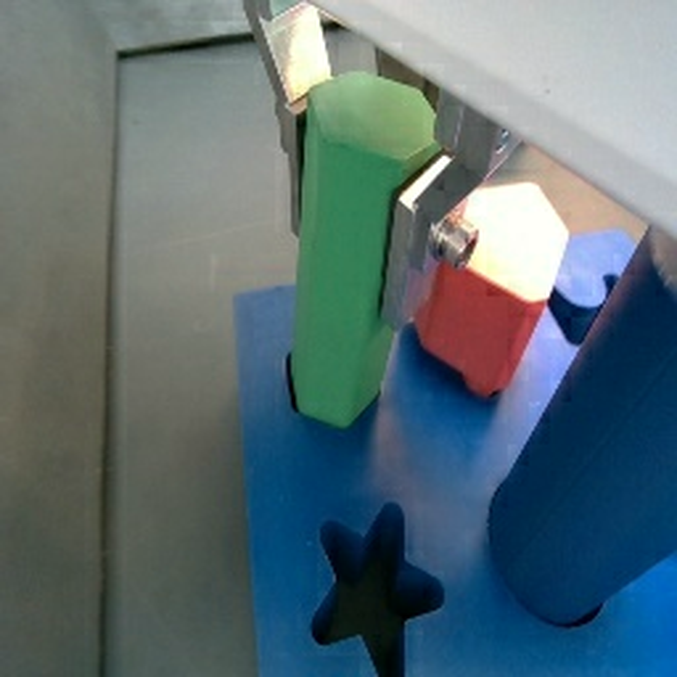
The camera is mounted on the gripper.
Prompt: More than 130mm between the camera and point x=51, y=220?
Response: Yes.

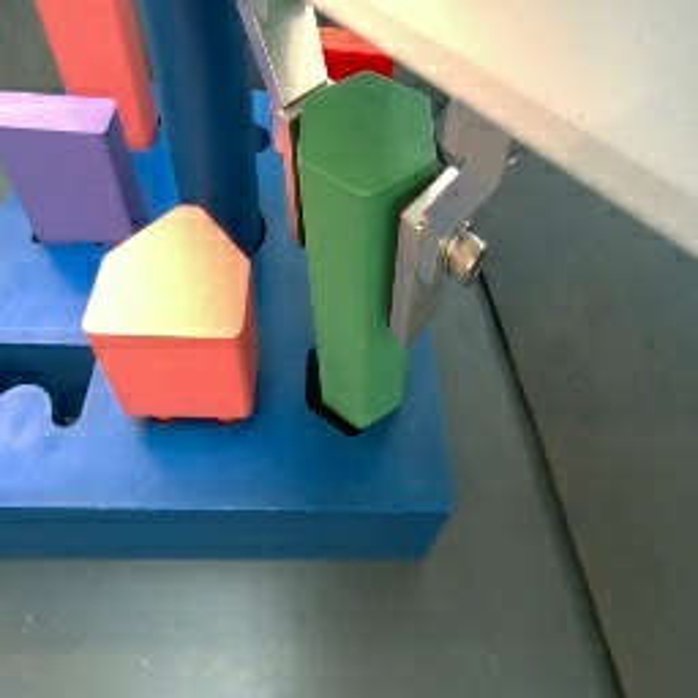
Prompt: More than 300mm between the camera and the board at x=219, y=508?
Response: No.

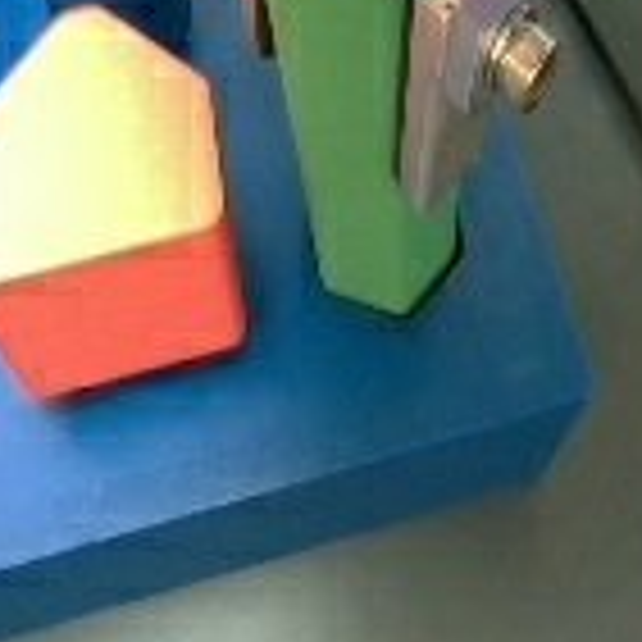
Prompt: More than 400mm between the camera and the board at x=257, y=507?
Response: No.

